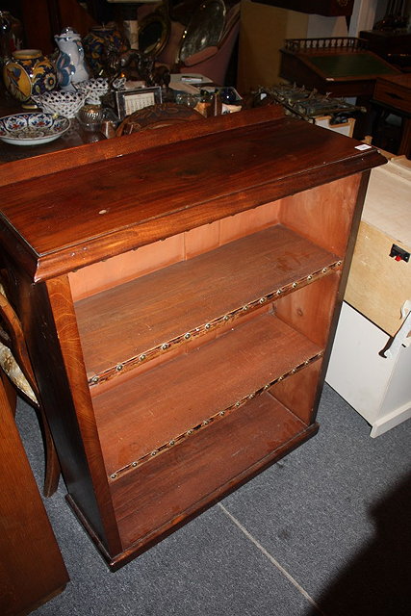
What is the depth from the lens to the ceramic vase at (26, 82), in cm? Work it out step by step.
Edge pixels: (15, 51), (52, 90)
Real span across the line of sight ≈ 18.6 cm
Span in pixels = √((52 - 15)² + (90 - 51)²) = 54 px
Focal length ≈ 490 px
Depth = focal length × real span / span in pixels = 490 × 18.6 / 54 = 168.8 cm
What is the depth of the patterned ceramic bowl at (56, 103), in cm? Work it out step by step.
Edge pixels: (33, 99), (84, 102)
Real span across the line of sight ≈ 17.3 cm
Span in pixels = √((84 - 33)² + (102 - 99)²) = 51 px
Depth = focal length × real span / span in pixels = 490 × 17.3 / 51 = 166.2 cm
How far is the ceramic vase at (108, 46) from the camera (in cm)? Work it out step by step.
Edge pixels: (106, 24), (106, 76)
Real span across the line of sight ≈ 20.5 cm
Span in pixels = 76 - 24 = 52 px
Depth = focal length × real span / span in pixels = 490 × 20.5 / 52 = 193.2 cm
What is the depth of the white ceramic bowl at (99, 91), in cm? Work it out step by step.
Edge pixels: (81, 94), (125, 79)
Real span across the line of sight ≈ 16.9 cm
Span in pixels = √((125 - 81)² + (94 - 79)²) = 46 px
Depth = focal length × real span / span in pixels = 490 × 16.9 / 46 = 180.0 cm
